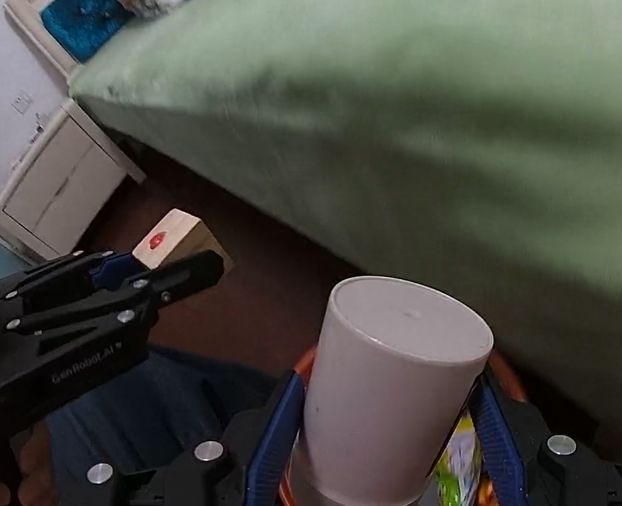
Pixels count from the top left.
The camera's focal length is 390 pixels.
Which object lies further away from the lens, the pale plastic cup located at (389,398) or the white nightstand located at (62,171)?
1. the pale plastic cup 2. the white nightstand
2
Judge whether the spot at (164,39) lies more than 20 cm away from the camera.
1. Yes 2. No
1
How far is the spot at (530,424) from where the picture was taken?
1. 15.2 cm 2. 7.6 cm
2
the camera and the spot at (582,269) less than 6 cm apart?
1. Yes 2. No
2
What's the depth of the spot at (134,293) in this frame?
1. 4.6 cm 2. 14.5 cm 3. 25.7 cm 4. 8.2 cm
2
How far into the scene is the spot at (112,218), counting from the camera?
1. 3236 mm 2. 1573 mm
2
